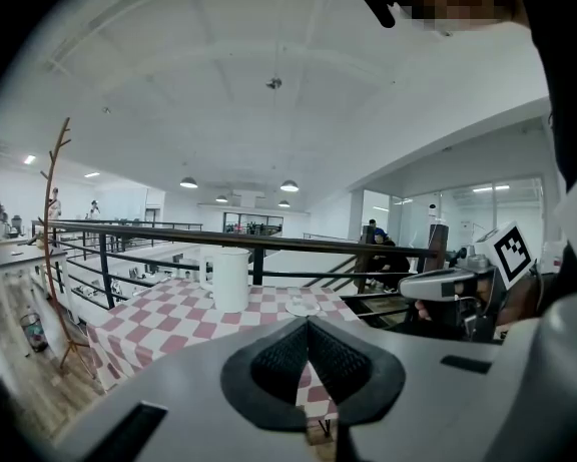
the surface at x=379, y=128 distance to camera:
2.0 m
the surface at x=172, y=199 distance to camera:
5.2 m
the surface at x=222, y=264 distance to camera:
0.5 m
the surface at x=331, y=187 distance to camera:
4.1 m
the surface at x=323, y=130 distance to camera:
3.4 m
